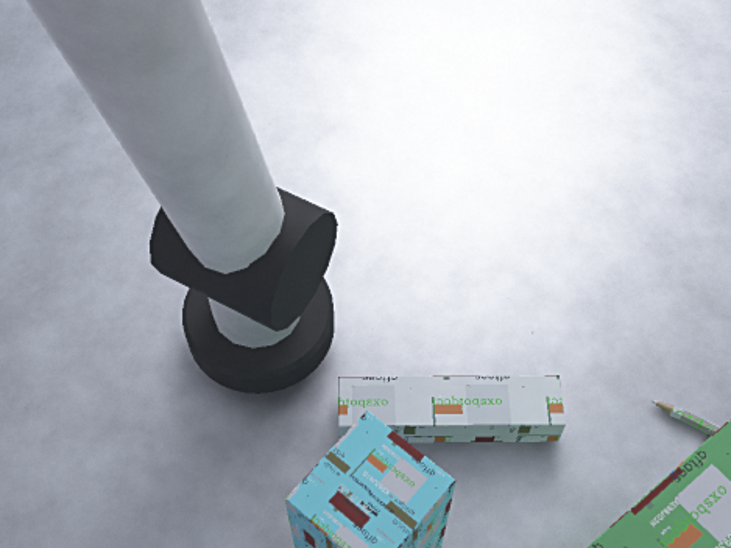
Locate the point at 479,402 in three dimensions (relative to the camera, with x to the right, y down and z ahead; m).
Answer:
(0.088, 0.100, 0.788)

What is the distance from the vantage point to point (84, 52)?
1.487 feet

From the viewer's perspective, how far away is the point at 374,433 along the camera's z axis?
59.9cm

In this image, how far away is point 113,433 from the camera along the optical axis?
0.81 metres

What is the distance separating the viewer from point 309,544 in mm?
619

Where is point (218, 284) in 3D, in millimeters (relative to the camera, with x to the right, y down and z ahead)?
(-104, 7, 713)

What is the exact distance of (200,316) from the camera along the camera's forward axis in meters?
0.83

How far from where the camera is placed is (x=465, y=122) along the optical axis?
0.98 meters

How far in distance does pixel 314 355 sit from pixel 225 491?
127 millimetres

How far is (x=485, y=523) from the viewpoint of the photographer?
774 mm

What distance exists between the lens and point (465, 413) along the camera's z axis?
78.3 cm

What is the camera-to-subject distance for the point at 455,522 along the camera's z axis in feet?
2.54

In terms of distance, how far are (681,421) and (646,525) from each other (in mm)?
271

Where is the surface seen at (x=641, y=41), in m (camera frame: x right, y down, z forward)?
(0.280, -0.237, 1.032)

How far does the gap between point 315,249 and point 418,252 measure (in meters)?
0.19
